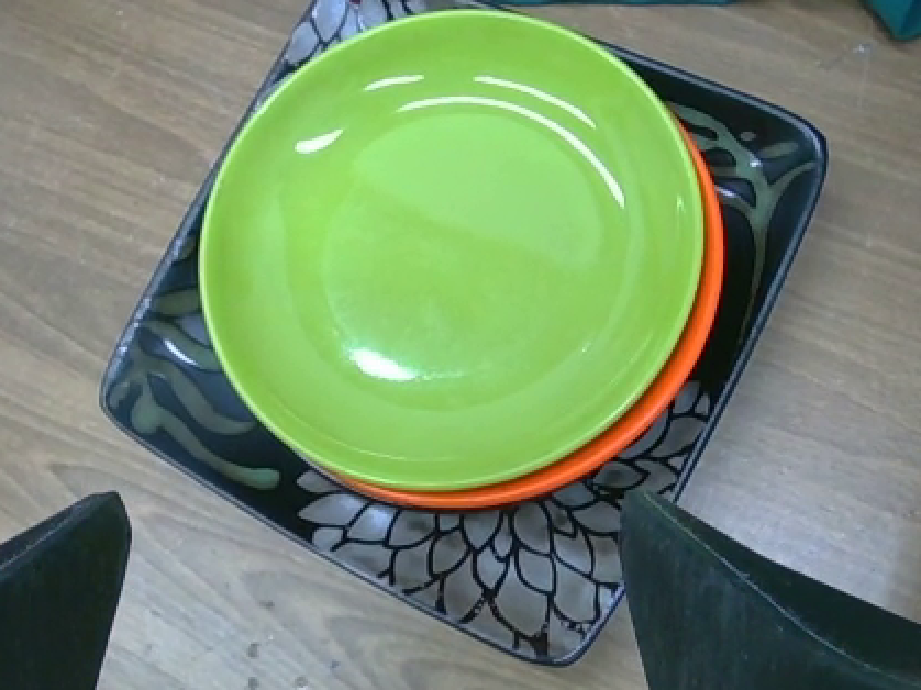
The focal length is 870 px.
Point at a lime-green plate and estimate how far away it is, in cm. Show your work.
Pixel: (449, 269)
Edges: (201, 250), (700, 250)
Size in pixels = 700 − 201 = 499 px
True size ≈ 14.9 cm
Distance from the camera = focal length × true size ÷ size in pixels = 870 × 14.9 ÷ 499 = 26.0 cm
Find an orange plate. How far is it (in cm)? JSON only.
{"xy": [634, 423], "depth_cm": 23.4}
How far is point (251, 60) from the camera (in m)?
0.349
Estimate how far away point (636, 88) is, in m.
0.251
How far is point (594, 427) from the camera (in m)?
0.233
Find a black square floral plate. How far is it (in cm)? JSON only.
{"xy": [526, 576], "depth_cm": 27.1}
